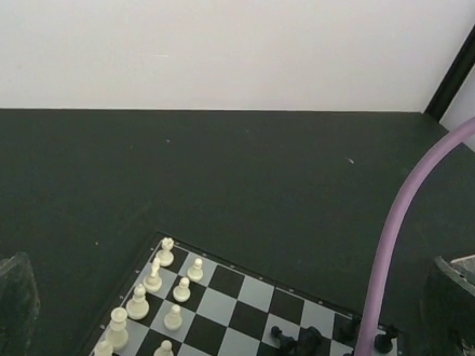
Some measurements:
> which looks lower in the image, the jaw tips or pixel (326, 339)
Pixel (326, 339).
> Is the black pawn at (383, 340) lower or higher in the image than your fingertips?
Lower.
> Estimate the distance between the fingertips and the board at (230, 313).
32.6 cm.
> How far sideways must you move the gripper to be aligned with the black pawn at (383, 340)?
14.4 cm right.
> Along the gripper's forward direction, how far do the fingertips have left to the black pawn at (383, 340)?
20.6 cm.
